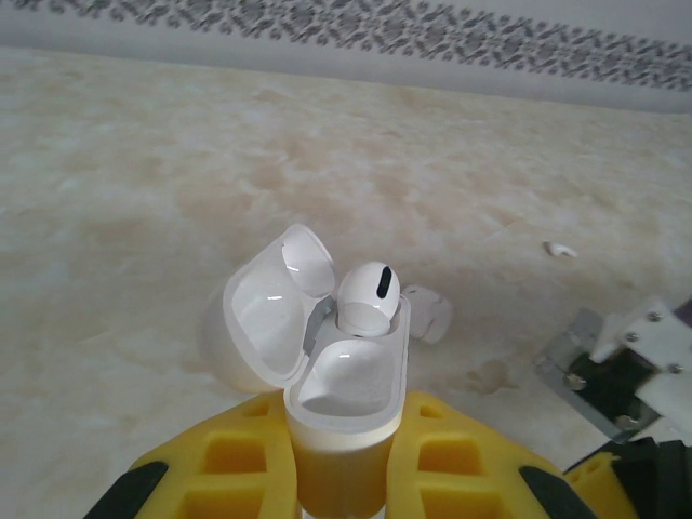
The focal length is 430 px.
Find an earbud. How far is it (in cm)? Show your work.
Pixel: (369, 291)
Edge pixels: (337, 299), (398, 299)
Size in the image = 398 - 337 = 61 px
True size: about 1.5 cm
Distance = focal length * true size / size in the image = 430 * 1.5 / 61 = 10.6 cm
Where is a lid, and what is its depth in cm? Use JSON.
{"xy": [255, 319], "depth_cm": 7.6}
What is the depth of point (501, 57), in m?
0.603
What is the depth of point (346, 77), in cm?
58.4
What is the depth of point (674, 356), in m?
0.130
